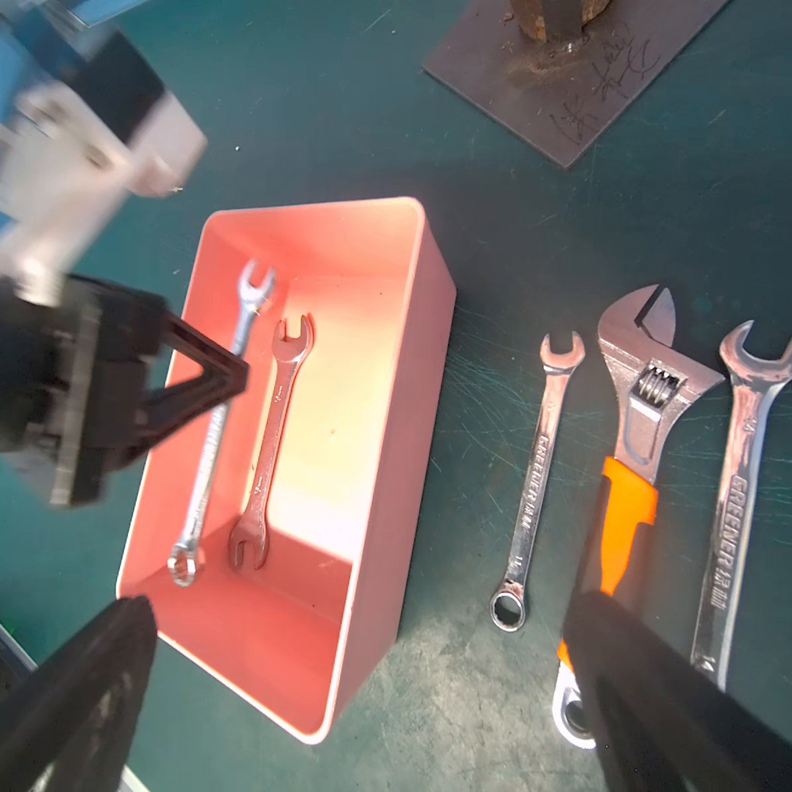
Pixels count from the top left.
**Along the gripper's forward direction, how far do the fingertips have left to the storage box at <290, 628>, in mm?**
Still 118 mm.

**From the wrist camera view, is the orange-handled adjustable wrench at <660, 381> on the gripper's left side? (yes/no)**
no

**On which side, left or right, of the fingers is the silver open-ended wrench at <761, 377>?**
The silver open-ended wrench at <761, 377>? right.

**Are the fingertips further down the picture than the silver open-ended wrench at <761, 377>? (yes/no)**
Yes.

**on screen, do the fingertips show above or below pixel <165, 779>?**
In the photo, the fingertips are above pixel <165, 779>.

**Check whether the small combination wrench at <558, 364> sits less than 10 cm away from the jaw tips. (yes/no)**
no

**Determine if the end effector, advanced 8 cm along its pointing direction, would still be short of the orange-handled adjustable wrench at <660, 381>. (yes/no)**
yes

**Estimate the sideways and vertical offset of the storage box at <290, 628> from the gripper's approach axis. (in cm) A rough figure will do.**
Move 4 cm left and 16 cm down.

